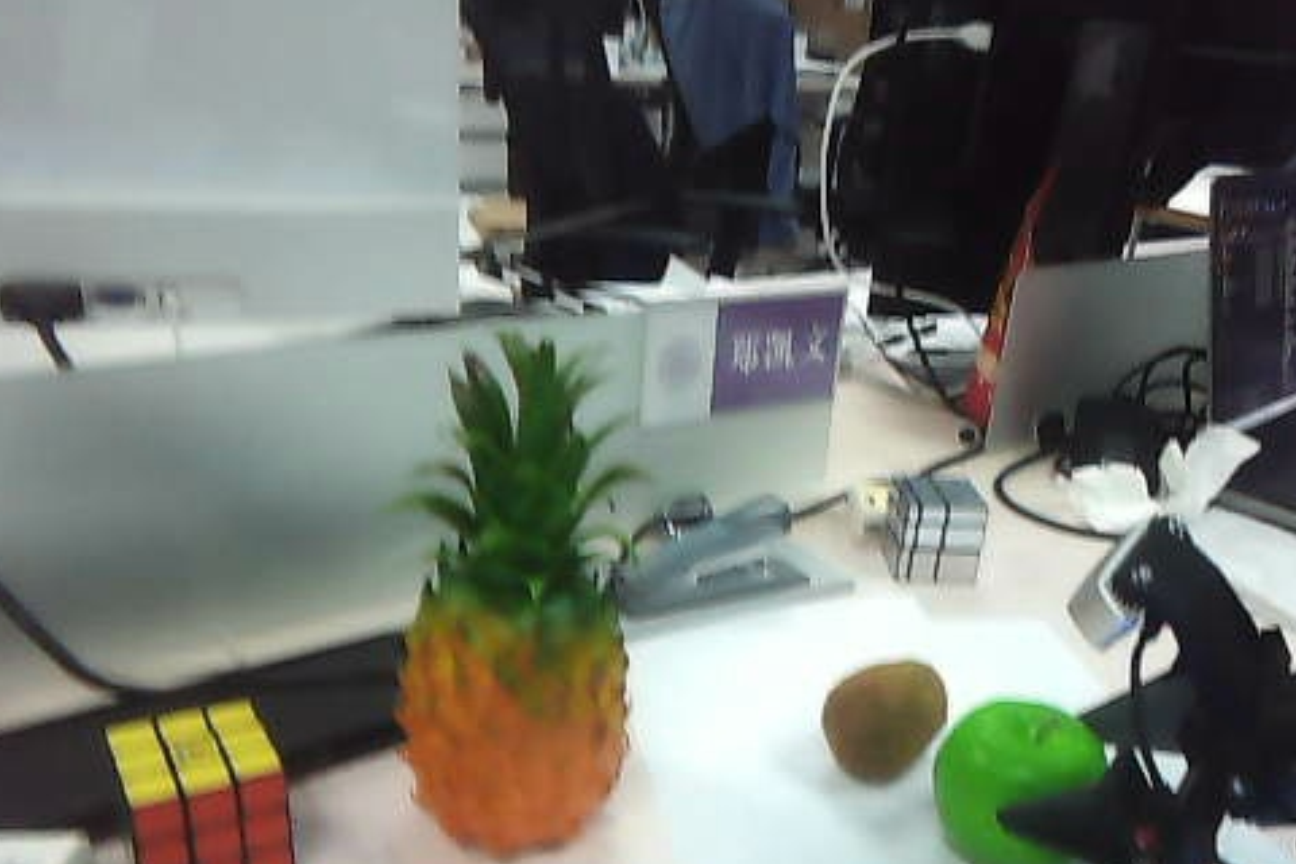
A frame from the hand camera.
the kiwi est. width	2.6 inches
Distance (the green apple at (1008, 754), the pineapple at (517, 654))	8.5 inches
larger camera distance the kiwi or the pineapple	the kiwi
depth at the green apple	21.2 inches
